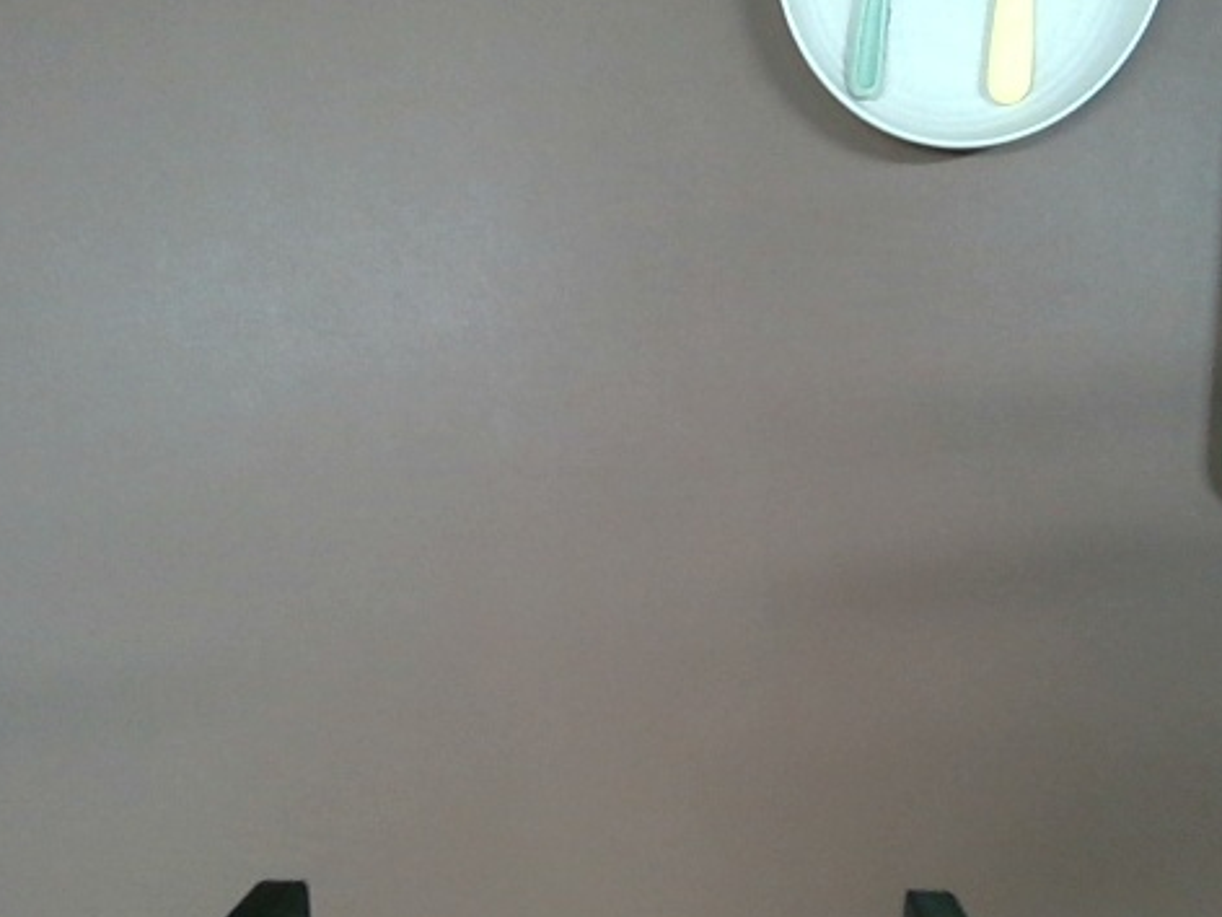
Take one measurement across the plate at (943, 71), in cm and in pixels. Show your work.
Physical size ≈ 17.6 cm
Edge pixels: (796, 42), (1137, 42)
Size in the image = 1137 - 796 = 341 px
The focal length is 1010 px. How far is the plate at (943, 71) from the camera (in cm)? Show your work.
Distance = focal length * physical size / size in the image = 1010 * 17.6 / 341 = 52.1 cm
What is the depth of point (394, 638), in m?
0.607
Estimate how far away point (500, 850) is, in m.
0.637
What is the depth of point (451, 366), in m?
0.571
